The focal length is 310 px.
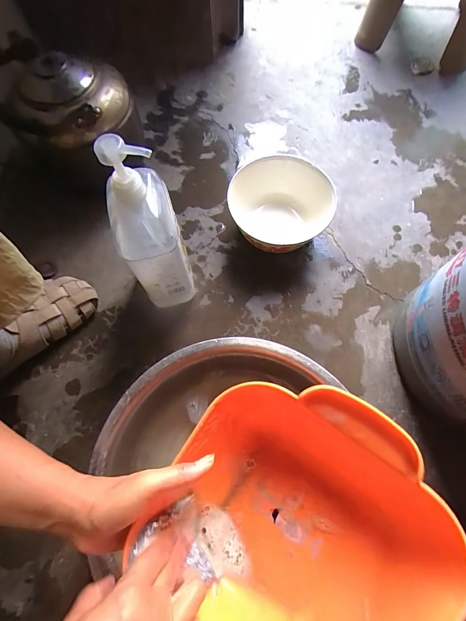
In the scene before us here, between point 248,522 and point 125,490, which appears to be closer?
point 125,490

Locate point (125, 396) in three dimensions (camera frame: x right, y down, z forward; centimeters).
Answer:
(-13.4, 10.8, 38.5)

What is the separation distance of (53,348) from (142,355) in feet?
0.489

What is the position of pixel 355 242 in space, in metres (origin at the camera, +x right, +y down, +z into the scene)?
(0.231, -0.128, 0.582)

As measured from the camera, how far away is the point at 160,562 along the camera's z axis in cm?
26.1

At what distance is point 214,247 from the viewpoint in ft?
1.907

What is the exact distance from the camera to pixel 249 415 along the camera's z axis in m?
0.324

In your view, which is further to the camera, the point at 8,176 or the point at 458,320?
the point at 8,176

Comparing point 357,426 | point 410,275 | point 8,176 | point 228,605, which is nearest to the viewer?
point 357,426

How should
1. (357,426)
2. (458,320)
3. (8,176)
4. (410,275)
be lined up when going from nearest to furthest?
(357,426), (458,320), (410,275), (8,176)

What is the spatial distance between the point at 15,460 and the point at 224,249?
43.7 centimetres

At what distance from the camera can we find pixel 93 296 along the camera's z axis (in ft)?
1.719

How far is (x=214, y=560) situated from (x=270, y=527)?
0.065 meters

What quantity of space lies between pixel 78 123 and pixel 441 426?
68.5 cm

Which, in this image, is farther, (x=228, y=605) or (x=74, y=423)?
(x=74, y=423)

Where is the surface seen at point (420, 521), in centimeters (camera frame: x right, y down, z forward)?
(15.8, 17.9, 26.0)

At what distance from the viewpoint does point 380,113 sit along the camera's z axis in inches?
27.13

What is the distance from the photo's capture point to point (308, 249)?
57.4 cm

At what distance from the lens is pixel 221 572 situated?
30.8 cm

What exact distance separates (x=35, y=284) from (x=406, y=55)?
940 millimetres

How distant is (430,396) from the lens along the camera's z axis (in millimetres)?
432

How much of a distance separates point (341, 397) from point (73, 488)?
23.6 cm

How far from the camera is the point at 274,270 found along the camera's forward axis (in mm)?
568
